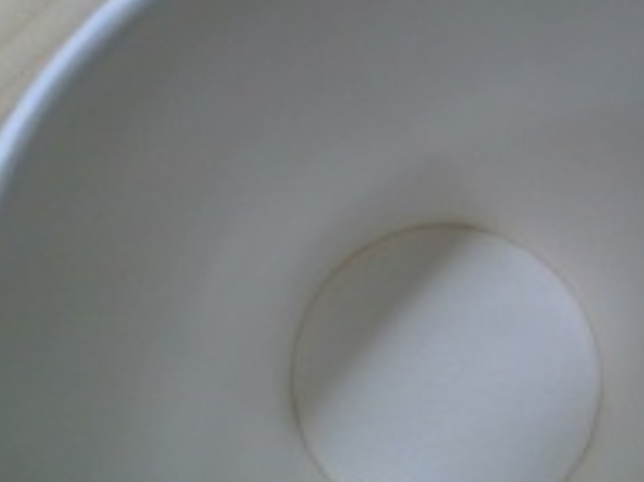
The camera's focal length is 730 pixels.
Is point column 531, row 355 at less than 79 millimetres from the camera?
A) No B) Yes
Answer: A
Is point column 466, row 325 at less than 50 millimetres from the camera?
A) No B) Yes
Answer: A
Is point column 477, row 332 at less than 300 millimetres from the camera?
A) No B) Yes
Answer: B
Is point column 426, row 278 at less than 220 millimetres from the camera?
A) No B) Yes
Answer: B
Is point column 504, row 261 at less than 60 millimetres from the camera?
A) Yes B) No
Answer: B
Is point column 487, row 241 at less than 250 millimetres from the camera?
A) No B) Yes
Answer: B
